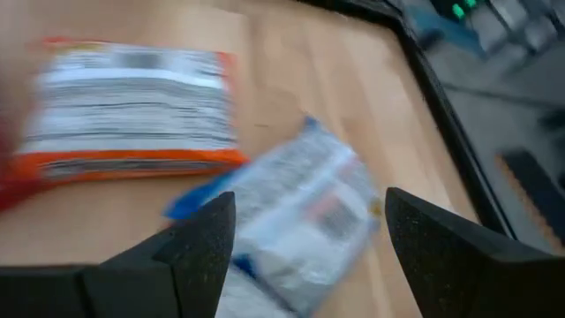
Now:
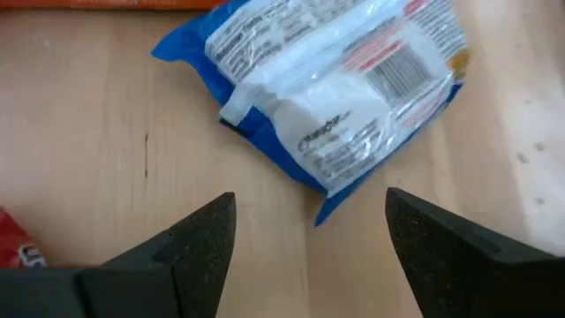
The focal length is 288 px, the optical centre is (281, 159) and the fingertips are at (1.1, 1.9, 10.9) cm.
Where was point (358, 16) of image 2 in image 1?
[310, 183]
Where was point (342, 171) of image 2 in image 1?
[306, 297]
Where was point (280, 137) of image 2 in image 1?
[264, 275]
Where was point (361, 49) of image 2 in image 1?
[314, 206]
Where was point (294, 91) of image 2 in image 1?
[271, 242]
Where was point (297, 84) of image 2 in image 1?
[272, 236]
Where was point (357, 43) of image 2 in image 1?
[311, 202]
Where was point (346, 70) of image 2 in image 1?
[305, 222]
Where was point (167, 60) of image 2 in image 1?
[172, 219]
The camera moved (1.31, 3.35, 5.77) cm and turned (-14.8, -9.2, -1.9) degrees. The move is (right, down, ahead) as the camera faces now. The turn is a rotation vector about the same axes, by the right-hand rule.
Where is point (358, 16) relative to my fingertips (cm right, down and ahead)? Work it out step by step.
Same point in image 1: (310, 183)
Lens distortion: small
Without the rotation = (310, 183) rotated by (14.8, 9.2, 1.9) degrees = (359, 109)
Shift in y = 109 - 16 = 93 px
Pixels from centre = 109 - 159 = -50 px
Depth = (focal length * move down - pixels from centre * move ahead) / shift = (288 * 3.35 - (-50) * 5.77) / 93 = (964.8 - (-288.5)) / 93 = 1253.3 / 93 = 13.5 cm
Right of the camera = (x - centre x) * depth / focal length = (358 - 281) * 13.5 / 288 = 3.6 cm
Down from the camera = (y - centre y) * depth / focal length = (16 - 159) * 13.5 / 288 = -6.7 cm
Offset = (right, down, depth) - fingertips = (3.6, -6.7, 13.5) - (1.1, 1.9, 10.9) = (2.5, -8.6, 2.6) cm
Between the fingers? no
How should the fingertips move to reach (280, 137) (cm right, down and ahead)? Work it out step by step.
Same point in image 1: (264, 275)
Lens distortion: small
Without the rotation = (264, 275) rotated by (14.8, 9.2, 1.9) degrees = (308, 195)
Shift in y = 195 - 137 = 58 px
Pixels from centre = 195 - 159 = 36 px
Depth = (focal length * move down - pixels from centre * move ahead) / shift = (288 * 3.35 - 36 * 5.77) / 58 = (964.8 - 207.72) / 58 = 757.08 / 58 = 13.1 cm
Right of the camera = (x - centre x) * depth / focal length = (280 - 281) * 13.1 / 288 = 0.0 cm
Down from the camera = (y - centre y) * depth / focal length = (137 - 159) * 13.1 / 288 = -1.0 cm
Offset = (right, down, depth) - fingertips = (0.0, -1.0, 13.1) - (1.1, 1.9, 10.9) = (-1.1, -2.9, 2.2) cm
Between the fingers? no
